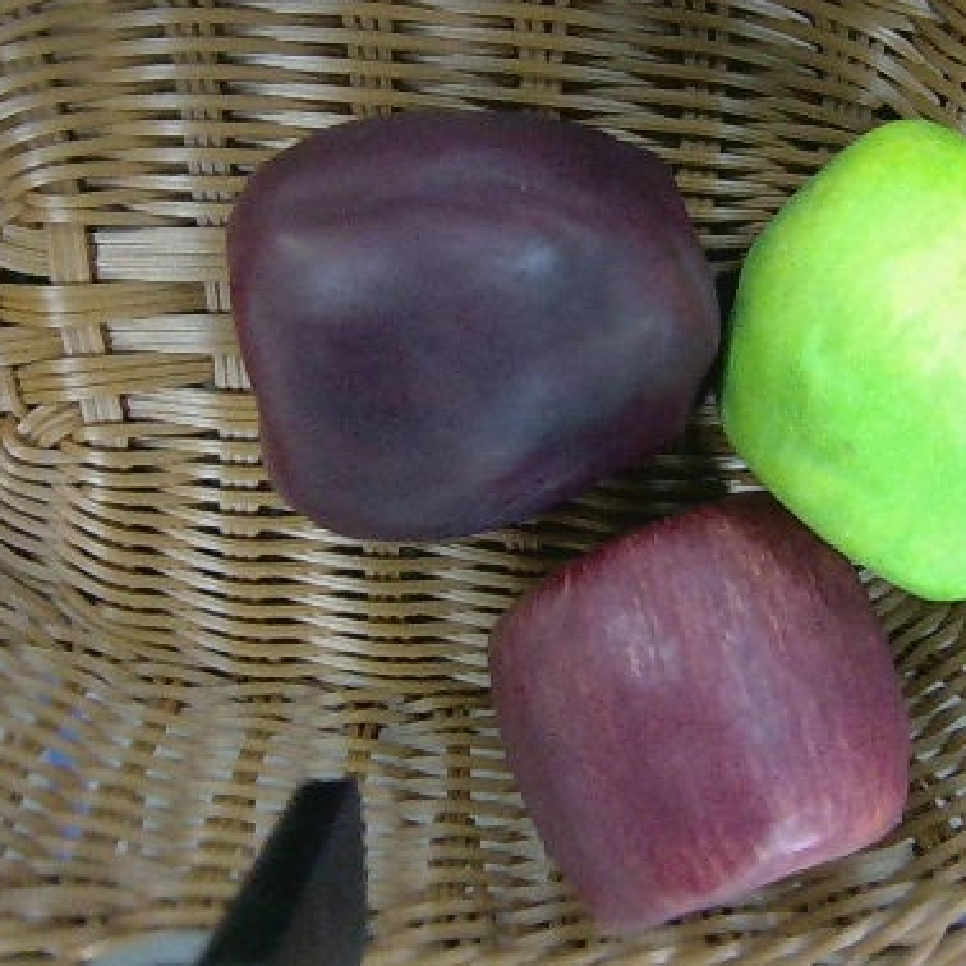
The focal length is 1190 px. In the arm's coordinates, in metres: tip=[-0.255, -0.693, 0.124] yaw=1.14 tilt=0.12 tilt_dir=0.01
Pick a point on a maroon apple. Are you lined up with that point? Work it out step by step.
Maroon apple: pixel (701, 704)
Spot straight below the gripper: (683, 646)
Gap right in the picture ≈ 0.003 m
Gap up in the picture ≈ -0.010 m
Picture right, in the arm's axes = (cos(yaw), sin(yaw)) = (cos(1.14), sin(1.14)) = (0.418, 0.909)
Picture up, in the arm's axes = (-sin(yaw), cos(yaw)) = (-0.909, 0.418)
Move = gap right * picture right + gap up * picture up = 0.003 * (0.418, 0.909) + (-0.010) * (-0.909, 0.418) = (0.010, -0.001) m
Goal = tip + move = (-0.255, -0.693) + (0.010, -0.001) = (-0.245, -0.694) m
Distance to move = sqrt(0.010^2 + (-0.001)^2) = 0.010 m
Lined up (within 0.02 m)? 0.010 < 0.02, so yes
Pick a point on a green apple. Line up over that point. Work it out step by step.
Green apple: pixel (962, 371)
Spot straight below the gripper: (683, 646)
Gap right in the picture ≈ 0.045 m
Gap up in the picture ≈ 0.048 m
Picture right, in the arm's axes = (cos(yaw), sin(yaw)) = (cos(1.14), sin(1.14)) = (0.418, 0.909)
Picture up, in the arm's axes = (-sin(yaw), cos(yaw)) = (-0.909, 0.418)
Move = gap right * picture right + gap up * picture up = 0.045 * (0.418, 0.909) + 0.048 * (-0.909, 0.418) = (-0.025, 0.061) m
Goal = tip + move = (-0.255, -0.693) + (-0.025, 0.061) = (-0.280, -0.632) m
Distance to move = sqrt((-0.025)^2 + 0.061^2) = 0.066 m
Lined up already (within 0.02 m)? 0.066 >= 0.02, so no
